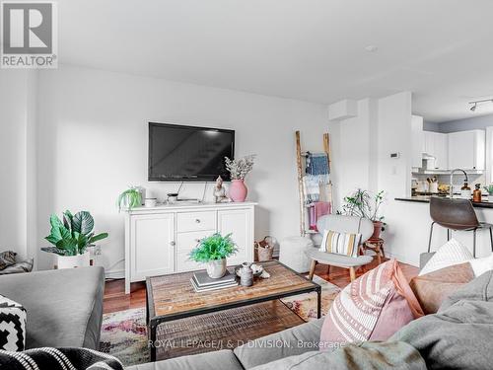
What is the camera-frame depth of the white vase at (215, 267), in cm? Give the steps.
Edges: (216, 259), (216, 278)
Physical size across the view ≈ 13.2 cm
Size in pixels = 278 - 259 = 19 px
Focal length ≈ 260 px
Distance from the camera = focal length · physical size / size in pixels = 260 · 13.2 / 19 = 180.6 cm
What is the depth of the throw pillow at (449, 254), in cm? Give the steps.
Edges: (418, 274), (473, 258)
Physical size across the view ≈ 25.9 cm
Size in pixels = √((473 - 418)² + (274 - 258)²) = 57 px
Distance from the camera = focal length · physical size / size in pixels = 260 · 25.9 / 57 = 118.1 cm
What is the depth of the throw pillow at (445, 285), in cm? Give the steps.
Edges: (416, 298), (472, 270)
Physical size across the view ≈ 23.1 cm
Size in pixels = √((472 - 416)² + (298 - 270)²) = 63 px
Distance from the camera = focal length · physical size / size in pixels = 260 · 23.1 / 63 = 95.3 cm
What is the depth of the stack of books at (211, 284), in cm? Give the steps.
Edges: (191, 283), (235, 276)
Physical size across the view ≈ 30.5 cm
Size in pixels = √((235 - 191)² + (283 - 276)²) = 45 px
Distance from the camera = focal length · physical size / size in pixels = 260 · 30.5 / 45 = 176.2 cm
